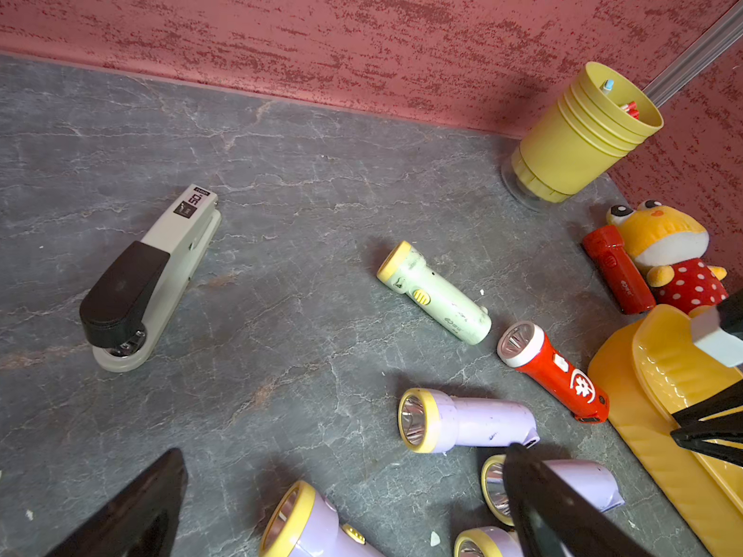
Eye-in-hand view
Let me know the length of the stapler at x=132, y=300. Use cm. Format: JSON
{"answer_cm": 14.9}
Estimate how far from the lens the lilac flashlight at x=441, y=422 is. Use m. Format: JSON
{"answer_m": 0.240}
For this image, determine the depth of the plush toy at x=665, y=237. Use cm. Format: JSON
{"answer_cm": 45.4}
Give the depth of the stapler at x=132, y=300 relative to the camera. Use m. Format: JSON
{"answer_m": 0.197}
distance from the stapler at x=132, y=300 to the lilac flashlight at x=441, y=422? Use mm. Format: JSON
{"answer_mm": 226}
